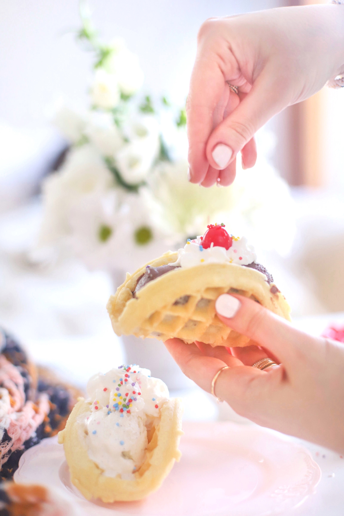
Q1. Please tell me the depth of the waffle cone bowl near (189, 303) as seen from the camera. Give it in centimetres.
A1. Estimated at 43.4cm.

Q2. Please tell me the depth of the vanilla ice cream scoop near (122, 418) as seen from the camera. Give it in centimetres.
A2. Estimated at 45.7cm.

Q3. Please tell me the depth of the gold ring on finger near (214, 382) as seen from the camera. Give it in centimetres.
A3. Estimated at 44.9cm.

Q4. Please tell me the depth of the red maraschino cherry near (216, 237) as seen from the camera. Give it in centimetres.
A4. Estimated at 45.0cm.

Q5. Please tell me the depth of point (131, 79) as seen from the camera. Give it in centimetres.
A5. Estimated at 62.5cm.

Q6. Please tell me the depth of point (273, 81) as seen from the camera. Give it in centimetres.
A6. Estimated at 47.5cm.

